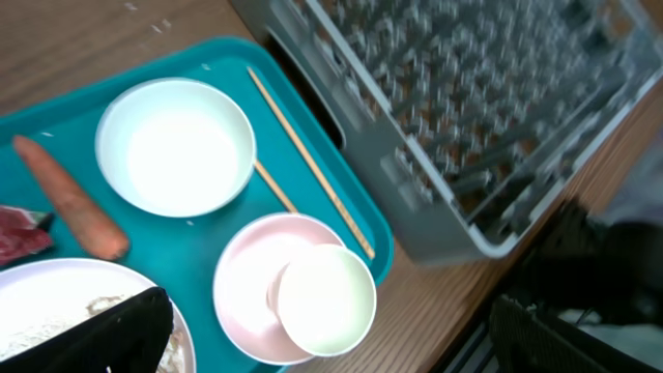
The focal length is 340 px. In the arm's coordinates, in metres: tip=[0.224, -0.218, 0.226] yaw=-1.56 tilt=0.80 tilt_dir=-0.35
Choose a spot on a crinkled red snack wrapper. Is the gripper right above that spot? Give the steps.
Crinkled red snack wrapper: pixel (26, 239)
Spot straight below the gripper: (245, 291)
Offset right in the image ≈ -0.163 m
Offset up in the image ≈ 0.036 m
Image right, in the arm's axes = (cos(yaw), sin(yaw)) = (cos(-1.56), sin(-1.56)) = (0.011, -1.000)
Image up, in the arm's axes = (-sin(yaw), cos(yaw)) = (1.000, 0.011)
Move = offset right × image right + offset up × image up = -0.163 × (0.011, -1.000) + 0.036 × (1.000, 0.011) = (0.034, 0.163) m
Goal = tip + move = (0.224, -0.218) + (0.034, 0.163) = (0.258, -0.055) m
Distance to move = √(0.034² + 0.163²) = 0.167 m
Lined up (within 0.02 m)? 0.167 ≥ 0.02, so no
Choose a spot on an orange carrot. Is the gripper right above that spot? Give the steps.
Orange carrot: pixel (102, 238)
Spot straight below the gripper: (245, 291)
Offset right in the image ≈ -0.114 m
Offset up in the image ≈ 0.038 m
Image right, in the arm's axes = (cos(yaw), sin(yaw)) = (cos(-1.56), sin(-1.56)) = (0.011, -1.000)
Image up, in the arm's axes = (-sin(yaw), cos(yaw)) = (1.000, 0.011)
Move = offset right × image right + offset up × image up = -0.114 × (0.011, -1.000) + 0.038 × (1.000, 0.011) = (0.037, 0.114) m
Goal = tip + move = (0.224, -0.218) + (0.037, 0.114) = (0.261, -0.104) m
Distance to move = √(0.037² + 0.114²) = 0.120 m
Lined up (within 0.02 m)? 0.120 ≥ 0.02, so no
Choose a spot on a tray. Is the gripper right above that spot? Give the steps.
Tray: pixel (178, 245)
Spot straight below the gripper: (245, 291)
Offset right in the image ≈ -0.061 m
Offset up in the image ≈ 0.039 m
Image right, in the arm's axes = (cos(yaw), sin(yaw)) = (cos(-1.56), sin(-1.56)) = (0.011, -1.000)
Image up, in the arm's axes = (-sin(yaw), cos(yaw)) = (1.000, 0.011)
Move = offset right × image right + offset up × image up = -0.061 × (0.011, -1.000) + 0.039 × (1.000, 0.011) = (0.038, 0.061) m
Goal = tip + move = (0.224, -0.218) + (0.038, 0.061) = (0.262, -0.157) m
Distance to move = √(0.038² + 0.061²) = 0.072 m
Lined up (within 0.02 m)? 0.072 ≥ 0.02, so no
